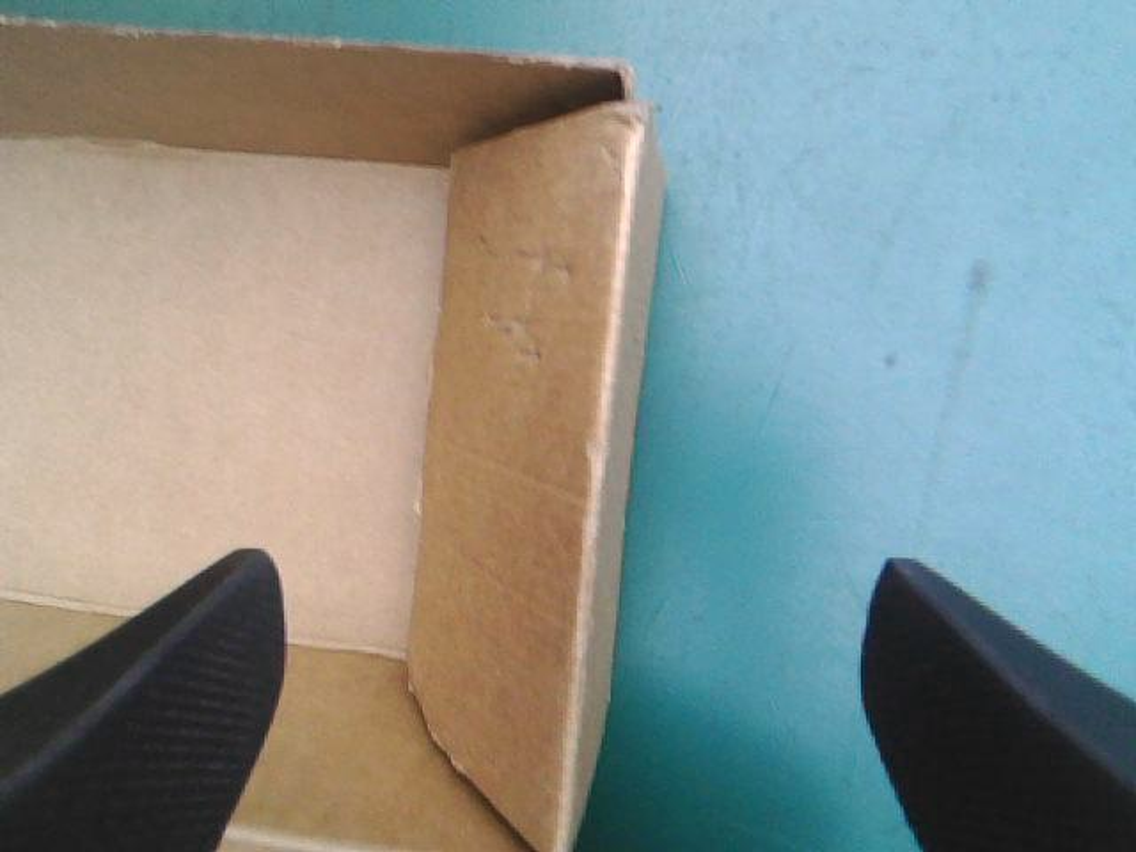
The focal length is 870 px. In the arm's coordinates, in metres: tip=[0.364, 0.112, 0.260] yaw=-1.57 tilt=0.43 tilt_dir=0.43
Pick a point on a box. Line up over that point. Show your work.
Box: pixel (325, 284)
Spot straight below the gripper: (664, 493)
Error right in the image ≈ -0.121 m
Error up in the image ≈ 0.071 m
Image right, in the arm's axes = (cos(yaw), sin(yaw)) = (cos(-1.57), sin(-1.57)) = (0.001, -1.000)
Image up, in the arm's axes = (-sin(yaw), cos(yaw)) = (1.000, 0.001)
Move = error right × image right + error up × image up = -0.121 × (0.001, -1.000) + 0.071 × (1.000, 0.001) = (0.071, 0.121) m
Goal = tip + move = (0.364, 0.112) + (0.071, 0.121) = (0.435, 0.233) m
Length of the move = √(0.071² + 0.121²) = 0.140 m
Lined up to begin with (within 0.02 m)? 0.140 ≥ 0.02, so no
